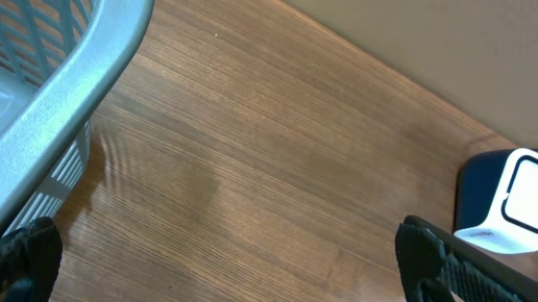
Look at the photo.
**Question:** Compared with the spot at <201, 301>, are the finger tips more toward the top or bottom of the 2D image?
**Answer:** top

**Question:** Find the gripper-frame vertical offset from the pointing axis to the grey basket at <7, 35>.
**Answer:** up by 11 millimetres

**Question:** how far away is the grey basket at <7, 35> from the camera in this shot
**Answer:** 271 millimetres

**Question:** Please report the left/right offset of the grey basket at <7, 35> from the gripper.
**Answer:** left by 180 millimetres

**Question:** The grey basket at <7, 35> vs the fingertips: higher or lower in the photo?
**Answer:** higher

